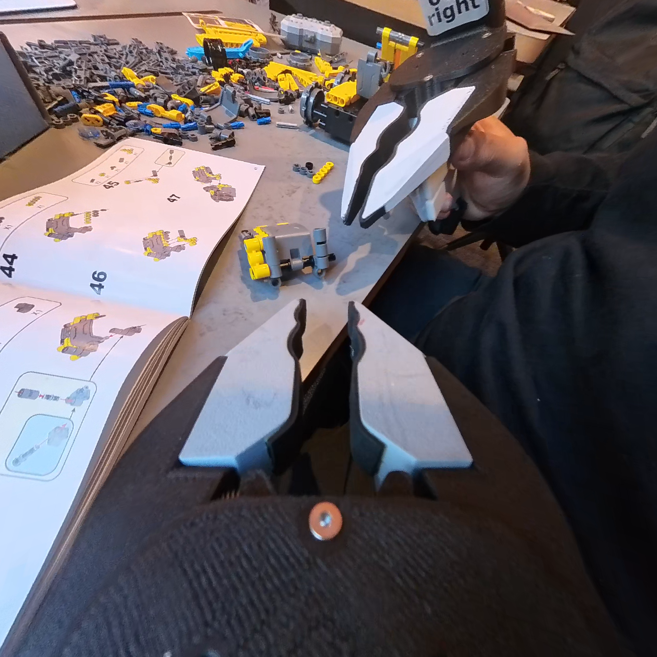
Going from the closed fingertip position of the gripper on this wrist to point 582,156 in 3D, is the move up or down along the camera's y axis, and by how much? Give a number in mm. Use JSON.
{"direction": "up", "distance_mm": 136}

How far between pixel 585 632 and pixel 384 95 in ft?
0.886

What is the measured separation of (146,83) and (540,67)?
1.078 m

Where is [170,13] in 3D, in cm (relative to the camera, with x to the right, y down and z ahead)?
(-28.5, -56.6, 49.6)

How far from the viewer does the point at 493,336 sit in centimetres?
16.0

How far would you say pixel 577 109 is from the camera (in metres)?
0.765

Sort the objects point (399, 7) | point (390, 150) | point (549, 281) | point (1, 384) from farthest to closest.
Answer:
point (399, 7), point (390, 150), point (549, 281), point (1, 384)

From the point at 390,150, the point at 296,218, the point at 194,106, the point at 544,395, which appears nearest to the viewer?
the point at 544,395

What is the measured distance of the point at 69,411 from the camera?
0.105 m

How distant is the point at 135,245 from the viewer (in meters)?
0.163

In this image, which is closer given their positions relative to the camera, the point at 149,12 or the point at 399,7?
the point at 149,12

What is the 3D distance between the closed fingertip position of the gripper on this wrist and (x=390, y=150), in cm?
11.8

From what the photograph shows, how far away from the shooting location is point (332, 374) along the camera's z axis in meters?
0.163

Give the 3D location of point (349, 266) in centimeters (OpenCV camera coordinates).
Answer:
(1.5, -4.6, 20.2)

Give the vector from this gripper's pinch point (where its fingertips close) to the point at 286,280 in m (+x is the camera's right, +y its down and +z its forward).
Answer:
(-0.028, -0.017, 0.032)

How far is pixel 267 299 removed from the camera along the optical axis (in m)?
0.174

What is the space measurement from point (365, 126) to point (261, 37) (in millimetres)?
429

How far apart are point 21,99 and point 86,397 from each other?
26.9cm

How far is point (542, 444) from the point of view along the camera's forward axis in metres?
0.123

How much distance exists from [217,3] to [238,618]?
0.960 meters

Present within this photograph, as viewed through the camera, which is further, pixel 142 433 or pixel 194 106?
pixel 194 106

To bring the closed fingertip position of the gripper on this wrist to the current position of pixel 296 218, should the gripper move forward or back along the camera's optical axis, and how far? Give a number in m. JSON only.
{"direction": "forward", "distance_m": 0.072}

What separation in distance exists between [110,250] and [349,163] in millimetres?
154

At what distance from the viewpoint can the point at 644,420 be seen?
98 millimetres

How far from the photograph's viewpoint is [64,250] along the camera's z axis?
0.153 meters

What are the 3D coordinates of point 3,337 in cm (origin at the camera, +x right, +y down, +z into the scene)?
(-13.3, 0.4, 11.2)

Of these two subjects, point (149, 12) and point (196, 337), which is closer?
point (196, 337)
